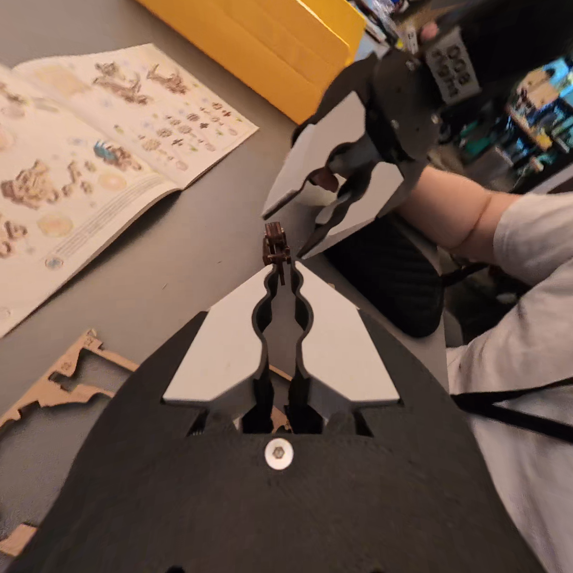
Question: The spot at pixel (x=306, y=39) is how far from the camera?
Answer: The depth is 26.8cm.

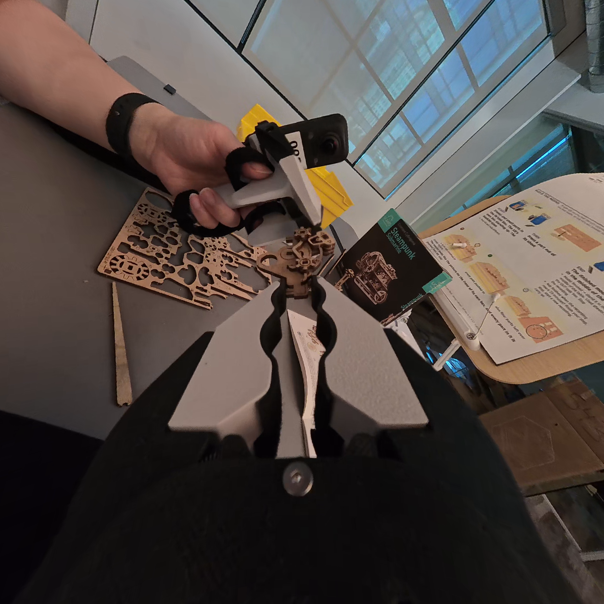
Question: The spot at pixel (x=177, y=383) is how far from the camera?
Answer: The depth is 7.5cm.

